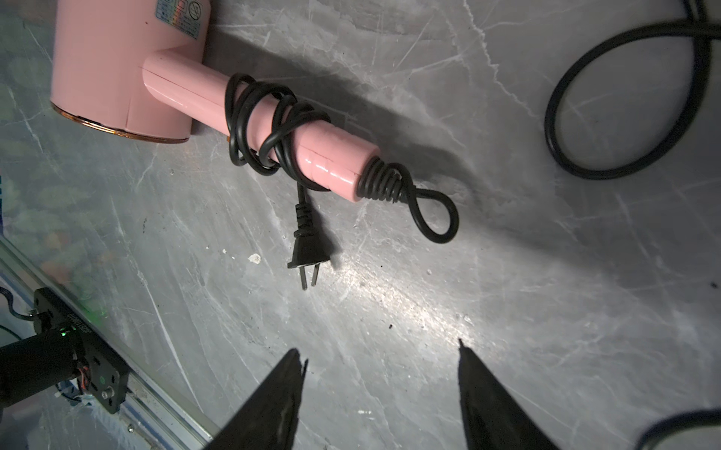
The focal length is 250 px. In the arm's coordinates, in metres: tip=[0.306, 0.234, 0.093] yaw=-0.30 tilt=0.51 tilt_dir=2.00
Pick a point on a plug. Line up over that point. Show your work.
Plug: pixel (308, 249)
Spot straight below the gripper: (415, 288)
Offset right in the picture ~ -0.073 m
Offset up in the picture ~ 0.022 m
Picture right, in the arm's axes = (cos(yaw), sin(yaw)) = (cos(-0.30), sin(-0.30)) = (0.955, -0.296)
Picture up, in the arm's axes = (-sin(yaw), cos(yaw)) = (0.296, 0.955)
Move = offset right * picture right + offset up * picture up = -0.073 * (0.955, -0.296) + 0.022 * (0.296, 0.955) = (-0.063, 0.043) m
Goal = tip + move = (0.306, 0.234) + (-0.063, 0.043) = (0.243, 0.277) m
Distance to move = sqrt((-0.063)**2 + 0.043**2) = 0.076 m
Lined up before moving (within 0.02 m)? 0.076 >= 0.02, so no
